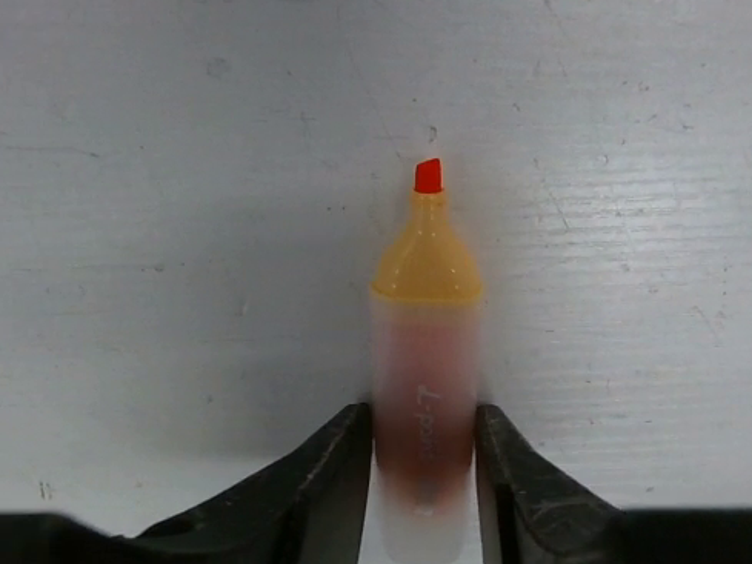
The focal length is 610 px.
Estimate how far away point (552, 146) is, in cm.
11.8
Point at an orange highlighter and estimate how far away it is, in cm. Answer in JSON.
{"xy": [426, 289], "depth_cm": 12.1}
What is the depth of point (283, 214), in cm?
12.4
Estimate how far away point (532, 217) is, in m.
0.126
